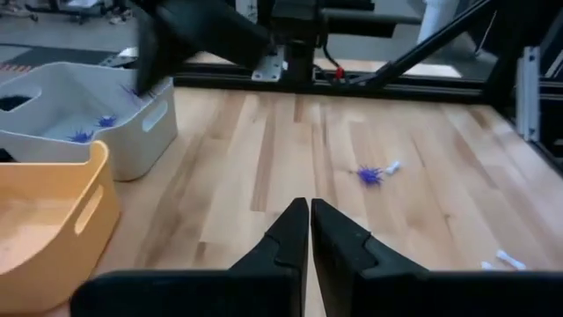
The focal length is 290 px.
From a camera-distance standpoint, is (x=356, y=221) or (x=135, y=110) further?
(x=135, y=110)

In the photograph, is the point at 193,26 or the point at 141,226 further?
the point at 141,226

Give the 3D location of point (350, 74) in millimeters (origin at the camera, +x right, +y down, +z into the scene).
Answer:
(126, -164, 540)

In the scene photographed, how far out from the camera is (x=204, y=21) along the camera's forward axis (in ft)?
0.534

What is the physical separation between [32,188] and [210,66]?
360 millimetres

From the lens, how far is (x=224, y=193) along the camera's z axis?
1.097ft

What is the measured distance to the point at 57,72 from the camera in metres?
0.402

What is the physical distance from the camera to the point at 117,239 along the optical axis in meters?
0.282

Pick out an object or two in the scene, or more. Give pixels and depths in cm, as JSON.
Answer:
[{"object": "purple spider", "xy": [369, 174], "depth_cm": 36.0}, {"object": "orange bin", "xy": [44, 221], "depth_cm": 29.0}, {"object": "grey bin", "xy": [80, 109], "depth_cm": 43.7}]

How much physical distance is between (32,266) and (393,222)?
31.2cm

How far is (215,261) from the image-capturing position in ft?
0.883

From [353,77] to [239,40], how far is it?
1.303 ft

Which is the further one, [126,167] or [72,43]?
[72,43]

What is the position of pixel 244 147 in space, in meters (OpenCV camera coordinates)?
(-0.055, -0.019, 0.401)

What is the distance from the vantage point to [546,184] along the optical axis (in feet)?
1.195

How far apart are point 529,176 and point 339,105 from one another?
0.287m

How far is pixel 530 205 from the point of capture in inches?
13.25

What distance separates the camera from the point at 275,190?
1.119 feet
